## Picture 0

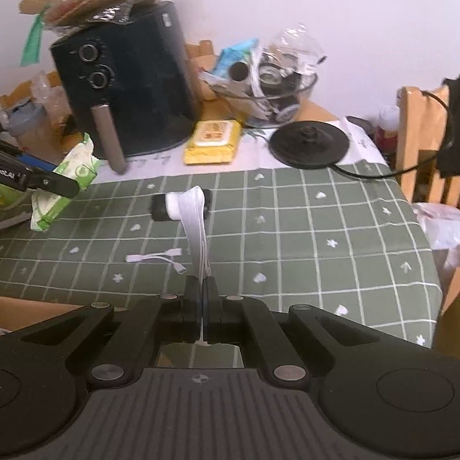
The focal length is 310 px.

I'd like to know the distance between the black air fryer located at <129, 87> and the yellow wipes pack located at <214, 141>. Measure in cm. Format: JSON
{"estimate_cm": 18.5}
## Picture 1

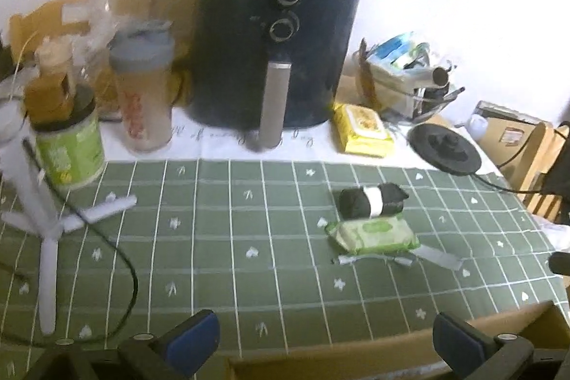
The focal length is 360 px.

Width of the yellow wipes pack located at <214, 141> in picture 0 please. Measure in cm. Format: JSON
{"estimate_cm": 9.4}
